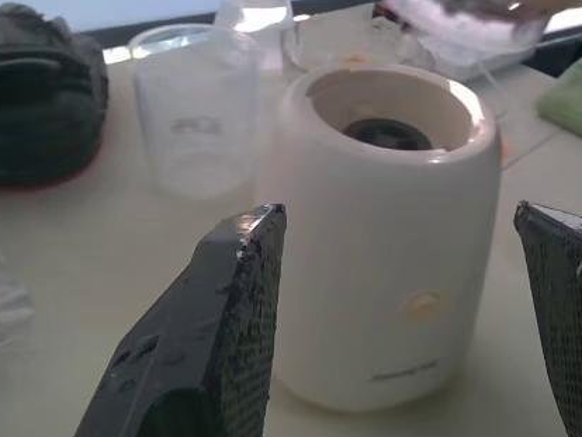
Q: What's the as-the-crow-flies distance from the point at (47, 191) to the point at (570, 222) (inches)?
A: 17.2 in
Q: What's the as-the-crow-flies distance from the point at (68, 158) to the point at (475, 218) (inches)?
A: 13.0 in
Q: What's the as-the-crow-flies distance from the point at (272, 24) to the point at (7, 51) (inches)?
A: 10.6 in
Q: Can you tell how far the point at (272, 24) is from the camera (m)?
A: 0.596 m
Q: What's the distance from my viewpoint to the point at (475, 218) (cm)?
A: 25.4 cm
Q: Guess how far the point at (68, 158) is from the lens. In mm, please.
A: 450 mm
